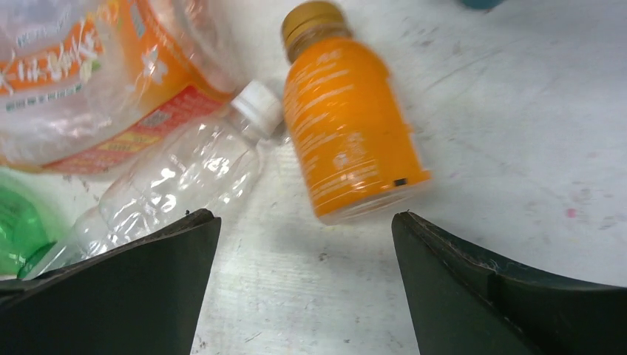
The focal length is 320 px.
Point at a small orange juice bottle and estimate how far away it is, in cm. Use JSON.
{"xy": [364, 171], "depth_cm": 13.9}
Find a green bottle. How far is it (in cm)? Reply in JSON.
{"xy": [26, 243], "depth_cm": 21.2}
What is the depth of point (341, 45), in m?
0.151
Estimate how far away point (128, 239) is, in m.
0.180
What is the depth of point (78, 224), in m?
0.183
